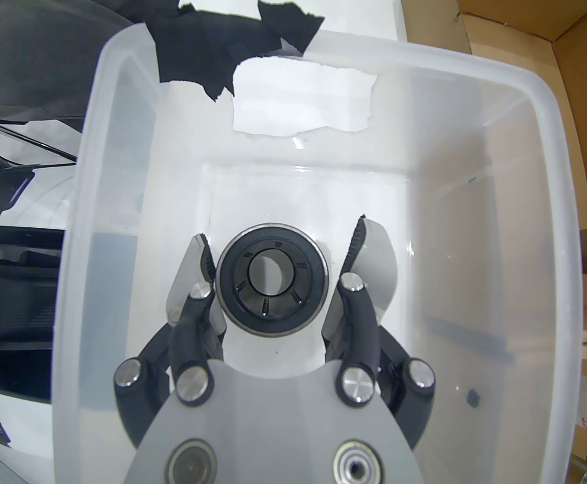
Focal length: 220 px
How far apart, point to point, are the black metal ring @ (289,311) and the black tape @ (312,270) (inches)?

About 0.9 inches

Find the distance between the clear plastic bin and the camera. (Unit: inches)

About 5.2 inches

